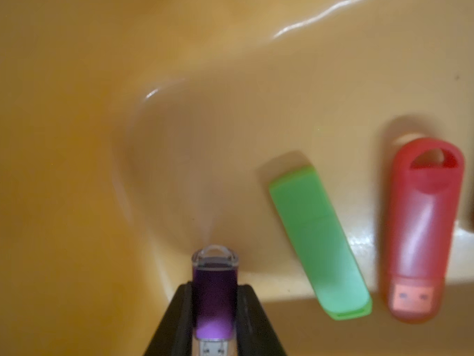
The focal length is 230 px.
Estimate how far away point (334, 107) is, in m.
0.081
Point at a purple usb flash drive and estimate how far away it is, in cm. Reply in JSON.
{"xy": [214, 261], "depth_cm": 8.8}
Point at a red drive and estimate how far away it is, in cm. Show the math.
Location: (426, 186)
Edge pixels: (406, 321), (432, 138)
Size in the image = √((432 − 406)² + (321 − 138)²) = 185 px
True size ≈ 6.4 cm
Depth = focal length × true size / size in the image = 230 × 6.4 / 185 = 8.0 cm
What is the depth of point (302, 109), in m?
0.084
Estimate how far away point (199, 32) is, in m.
0.075
